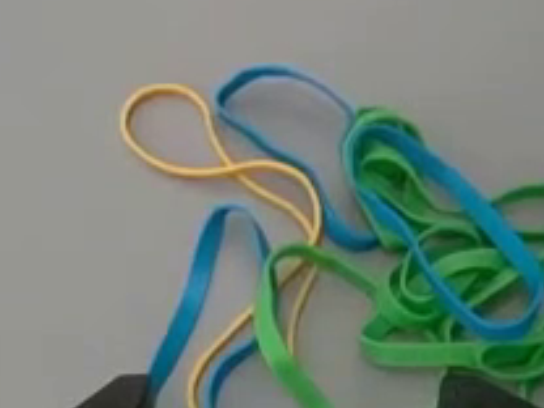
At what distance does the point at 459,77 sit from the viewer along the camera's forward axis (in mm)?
287

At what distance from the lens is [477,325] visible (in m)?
0.223

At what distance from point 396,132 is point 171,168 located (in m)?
0.070

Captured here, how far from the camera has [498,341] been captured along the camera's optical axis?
0.738ft

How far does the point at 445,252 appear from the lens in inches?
9.70

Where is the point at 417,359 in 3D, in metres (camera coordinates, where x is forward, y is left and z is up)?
(0.228, -0.039, -0.042)

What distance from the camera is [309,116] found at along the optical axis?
0.912 ft

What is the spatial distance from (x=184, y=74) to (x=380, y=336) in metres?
0.111

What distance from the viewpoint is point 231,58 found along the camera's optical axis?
29.0 cm

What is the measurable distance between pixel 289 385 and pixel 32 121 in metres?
0.123

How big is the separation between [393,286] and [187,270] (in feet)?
0.196

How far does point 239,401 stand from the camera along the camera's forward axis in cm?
22.7

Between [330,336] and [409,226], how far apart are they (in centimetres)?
4.0

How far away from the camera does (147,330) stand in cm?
23.7

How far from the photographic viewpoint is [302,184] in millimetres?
264

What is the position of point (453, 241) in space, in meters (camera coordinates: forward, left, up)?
(0.249, -0.052, -0.011)

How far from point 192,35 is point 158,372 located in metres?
0.123

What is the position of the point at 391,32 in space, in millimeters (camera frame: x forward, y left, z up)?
(297, -40, 58)
